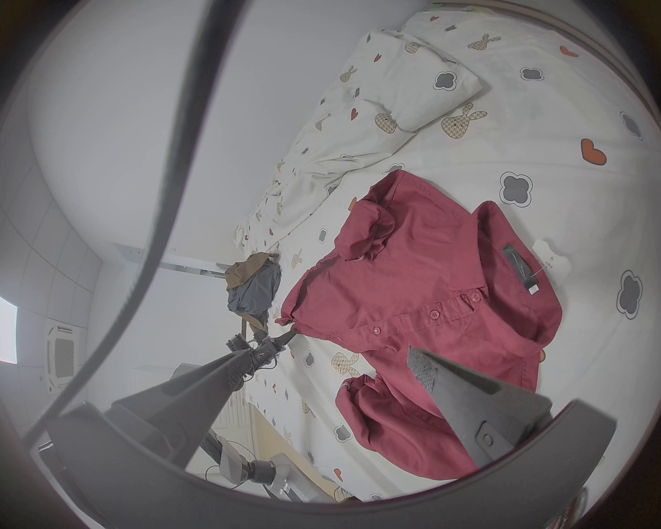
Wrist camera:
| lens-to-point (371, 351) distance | 300 millimeters |
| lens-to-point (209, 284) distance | 2920 millimeters |
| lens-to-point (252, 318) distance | 826 millimeters |
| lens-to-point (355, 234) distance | 304 millimeters |
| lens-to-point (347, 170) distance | 444 millimeters |
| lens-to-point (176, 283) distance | 2614 millimeters |
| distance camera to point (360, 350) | 303 millimeters |
